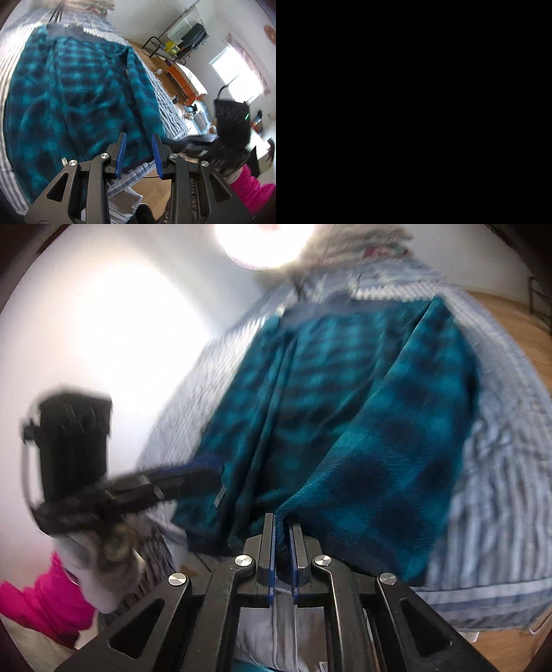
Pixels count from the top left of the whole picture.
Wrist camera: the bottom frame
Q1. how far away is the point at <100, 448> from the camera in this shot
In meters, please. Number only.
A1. 0.161

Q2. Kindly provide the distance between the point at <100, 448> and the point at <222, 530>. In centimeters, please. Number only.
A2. 18.3

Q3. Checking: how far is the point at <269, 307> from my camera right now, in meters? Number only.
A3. 0.780

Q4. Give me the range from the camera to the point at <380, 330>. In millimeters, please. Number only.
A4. 292

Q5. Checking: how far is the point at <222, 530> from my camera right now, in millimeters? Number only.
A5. 268

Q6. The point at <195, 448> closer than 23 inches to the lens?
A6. yes

